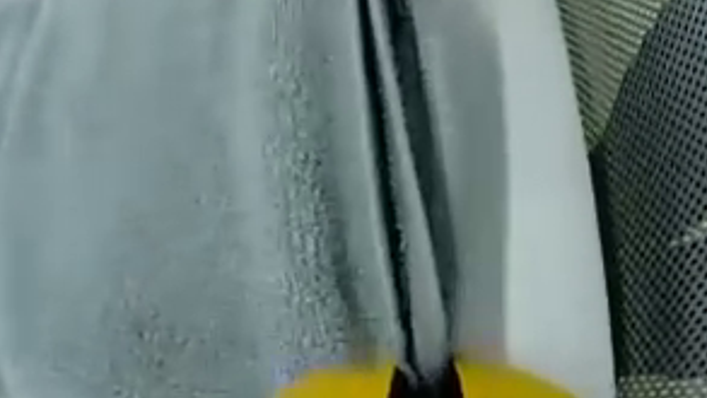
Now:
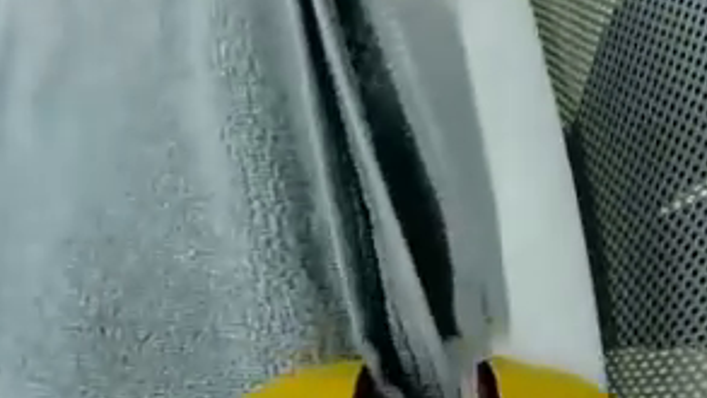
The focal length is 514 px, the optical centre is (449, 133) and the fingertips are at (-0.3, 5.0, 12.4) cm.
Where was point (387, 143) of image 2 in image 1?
[429, 172]
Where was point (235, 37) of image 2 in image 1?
[285, 59]
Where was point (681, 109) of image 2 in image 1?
[706, 143]
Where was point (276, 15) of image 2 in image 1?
[331, 42]
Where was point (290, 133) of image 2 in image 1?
[332, 157]
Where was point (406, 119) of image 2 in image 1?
[443, 141]
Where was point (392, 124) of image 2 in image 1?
[434, 153]
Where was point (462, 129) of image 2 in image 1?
[493, 150]
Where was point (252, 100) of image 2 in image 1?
[297, 122]
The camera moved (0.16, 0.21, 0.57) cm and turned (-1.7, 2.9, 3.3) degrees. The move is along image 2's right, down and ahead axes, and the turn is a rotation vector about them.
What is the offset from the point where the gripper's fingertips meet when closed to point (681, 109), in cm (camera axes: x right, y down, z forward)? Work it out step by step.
In image 1: (706, 143)
Lens distortion: too large to triangulate
Depth by eye ≈ 13.9 cm
Right of the camera ≈ 6.8 cm
Down from the camera ≈ -0.7 cm
From the fingertips = (right, down, depth) - fingertips = (6.8, -0.7, 13.9) - (-0.3, 5.0, 12.4) = (7.1, -5.7, 1.5) cm
Would closing now pinch that exact spot? no
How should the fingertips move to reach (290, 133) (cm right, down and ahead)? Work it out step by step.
In image 1: (332, 157)
Lens distortion: too large to triangulate
Depth by eye ≈ 14.5 cm
Right of the camera = (x - centre x) × depth / focal length = (290 - 449) × 14.5 / 514 = -4.5 cm
Down from the camera = (y - centre y) × depth / focal length = (133 - 133) × 14.5 / 514 = 0.0 cm
From the fingertips = (right, down, depth) - fingertips = (-4.5, 0.0, 14.5) - (-0.3, 5.0, 12.4) = (-4.2, -5.0, 2.1) cm
Would closing now pinch that exact spot? no
